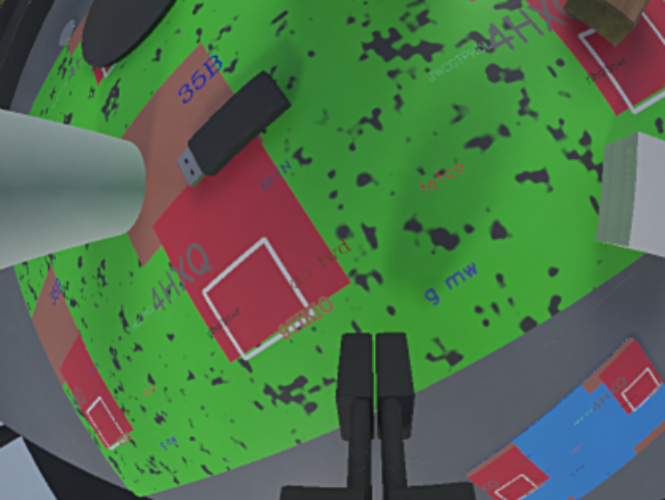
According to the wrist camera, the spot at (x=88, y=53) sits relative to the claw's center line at 13.3 cm up.
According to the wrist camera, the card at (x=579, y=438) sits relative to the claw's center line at 3.7 cm down.
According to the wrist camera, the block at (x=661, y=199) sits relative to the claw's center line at 5.6 cm up.
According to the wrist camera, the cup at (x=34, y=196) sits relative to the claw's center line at 6.1 cm up.
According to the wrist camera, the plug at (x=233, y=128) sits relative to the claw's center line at 6.6 cm up.
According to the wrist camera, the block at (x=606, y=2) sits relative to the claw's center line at 11.7 cm up.
